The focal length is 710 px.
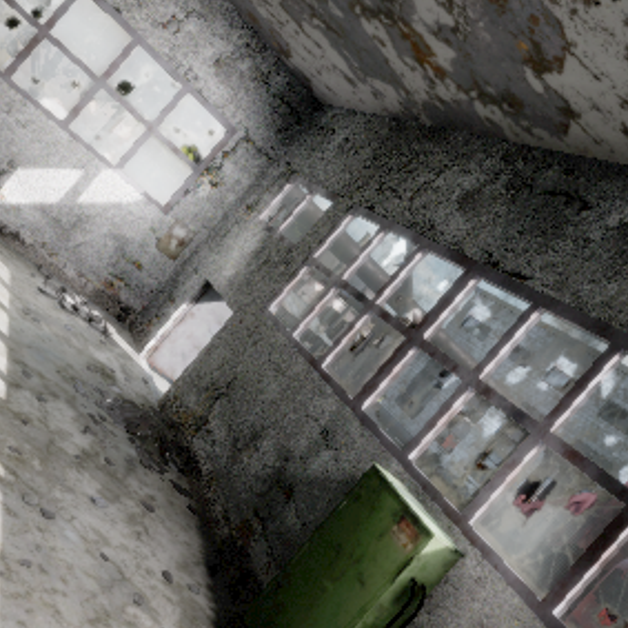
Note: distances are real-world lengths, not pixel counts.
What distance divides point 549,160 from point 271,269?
18.8ft

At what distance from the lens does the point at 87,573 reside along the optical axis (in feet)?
22.1

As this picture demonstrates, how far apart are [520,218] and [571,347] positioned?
32239 millimetres

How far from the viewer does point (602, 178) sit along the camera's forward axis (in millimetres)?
8243

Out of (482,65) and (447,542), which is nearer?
(447,542)

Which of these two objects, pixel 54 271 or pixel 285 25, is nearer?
pixel 285 25

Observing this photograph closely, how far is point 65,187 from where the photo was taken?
51.5 feet

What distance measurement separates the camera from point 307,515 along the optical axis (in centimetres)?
833

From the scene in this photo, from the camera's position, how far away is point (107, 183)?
16.0 m

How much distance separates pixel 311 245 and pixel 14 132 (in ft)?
22.4

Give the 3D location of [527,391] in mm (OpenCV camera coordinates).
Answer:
(12126, 4466, 39057)

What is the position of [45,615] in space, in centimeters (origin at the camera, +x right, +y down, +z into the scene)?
(-216, 247, 578)

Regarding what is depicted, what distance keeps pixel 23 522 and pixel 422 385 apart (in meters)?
40.6

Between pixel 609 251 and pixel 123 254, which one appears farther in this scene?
pixel 123 254

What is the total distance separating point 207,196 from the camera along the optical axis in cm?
1677

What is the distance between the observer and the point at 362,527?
22.6ft

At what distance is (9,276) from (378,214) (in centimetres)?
699

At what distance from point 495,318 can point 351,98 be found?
32.3m

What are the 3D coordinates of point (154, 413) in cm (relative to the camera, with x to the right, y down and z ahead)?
(-276, 179, 1261)

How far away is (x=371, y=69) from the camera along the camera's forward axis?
12224 millimetres

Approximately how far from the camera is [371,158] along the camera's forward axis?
1312cm

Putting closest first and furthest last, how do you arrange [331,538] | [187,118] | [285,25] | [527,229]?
[331,538] < [527,229] < [285,25] < [187,118]

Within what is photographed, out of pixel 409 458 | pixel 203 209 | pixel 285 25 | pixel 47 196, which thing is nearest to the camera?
pixel 409 458
